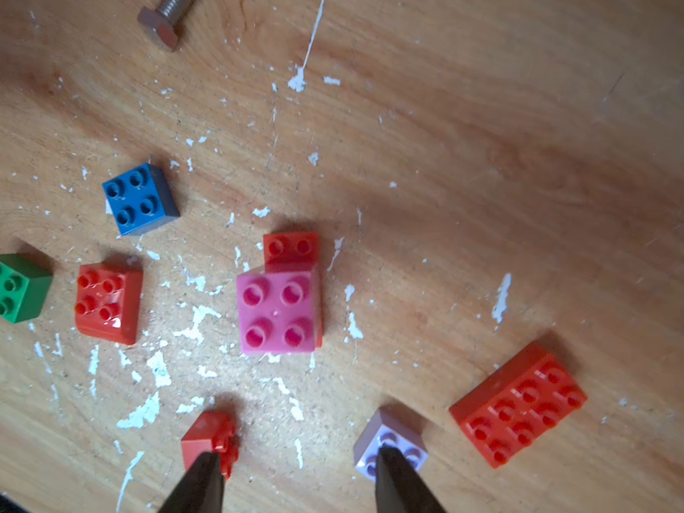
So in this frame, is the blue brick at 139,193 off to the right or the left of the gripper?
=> Left
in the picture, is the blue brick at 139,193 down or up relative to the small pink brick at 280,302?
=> Up
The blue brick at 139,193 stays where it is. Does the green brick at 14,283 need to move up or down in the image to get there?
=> Up
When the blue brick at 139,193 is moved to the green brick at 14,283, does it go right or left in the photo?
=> Left
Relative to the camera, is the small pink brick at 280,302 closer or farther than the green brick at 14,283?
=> Closer
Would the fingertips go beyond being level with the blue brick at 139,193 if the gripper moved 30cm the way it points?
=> Yes
